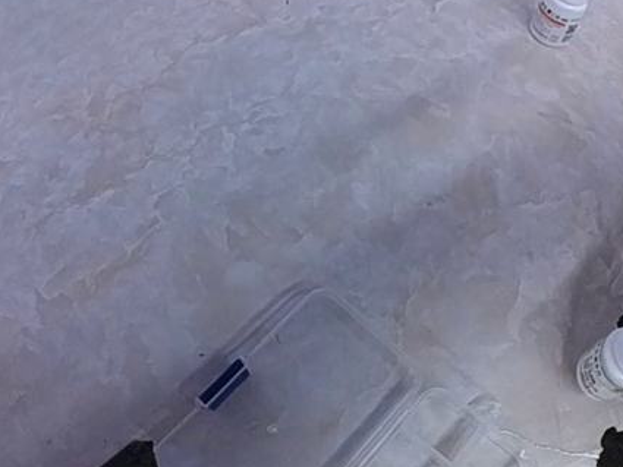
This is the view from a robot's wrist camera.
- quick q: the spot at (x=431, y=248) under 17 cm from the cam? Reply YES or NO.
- NO
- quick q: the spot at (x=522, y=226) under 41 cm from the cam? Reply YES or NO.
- YES
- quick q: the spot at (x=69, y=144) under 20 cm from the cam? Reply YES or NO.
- NO
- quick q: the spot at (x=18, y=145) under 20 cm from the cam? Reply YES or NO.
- NO
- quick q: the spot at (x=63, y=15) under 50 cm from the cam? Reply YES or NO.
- YES
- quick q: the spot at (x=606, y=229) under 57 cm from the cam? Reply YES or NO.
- YES
